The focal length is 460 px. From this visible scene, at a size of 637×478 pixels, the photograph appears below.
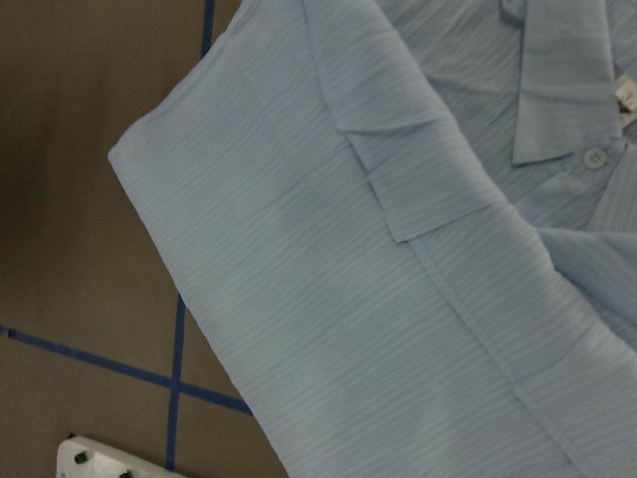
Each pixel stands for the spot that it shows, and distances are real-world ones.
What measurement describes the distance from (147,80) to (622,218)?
15.50 inches

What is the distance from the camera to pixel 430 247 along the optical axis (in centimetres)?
32.3

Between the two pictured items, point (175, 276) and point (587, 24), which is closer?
point (587, 24)

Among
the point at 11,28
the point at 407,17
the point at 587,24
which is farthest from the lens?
the point at 11,28

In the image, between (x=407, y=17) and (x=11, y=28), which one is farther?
(x=11, y=28)

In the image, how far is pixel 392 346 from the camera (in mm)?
335

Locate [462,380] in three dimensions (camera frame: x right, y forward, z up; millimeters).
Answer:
(98, 316, -98)

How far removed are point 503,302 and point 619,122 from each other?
0.428 feet

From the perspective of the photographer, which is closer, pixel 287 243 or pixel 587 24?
pixel 587 24

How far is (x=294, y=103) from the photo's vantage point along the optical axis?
0.363 meters

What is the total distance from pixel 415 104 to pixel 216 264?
0.677 ft

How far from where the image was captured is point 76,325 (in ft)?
1.524

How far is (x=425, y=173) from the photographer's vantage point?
32.1cm

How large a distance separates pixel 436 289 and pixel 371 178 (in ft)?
0.301

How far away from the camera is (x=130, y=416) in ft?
1.428

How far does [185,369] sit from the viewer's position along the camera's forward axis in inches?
16.13

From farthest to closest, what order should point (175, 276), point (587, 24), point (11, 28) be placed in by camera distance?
point (11, 28)
point (175, 276)
point (587, 24)

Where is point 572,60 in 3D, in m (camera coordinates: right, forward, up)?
(0.158, 0.286, 0.110)

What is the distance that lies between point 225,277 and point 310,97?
0.535ft

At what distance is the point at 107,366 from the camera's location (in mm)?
448

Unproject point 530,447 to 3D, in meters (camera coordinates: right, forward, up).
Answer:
(0.137, 0.298, -0.136)

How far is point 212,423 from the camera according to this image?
0.398 meters

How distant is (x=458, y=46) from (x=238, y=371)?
29.9 centimetres
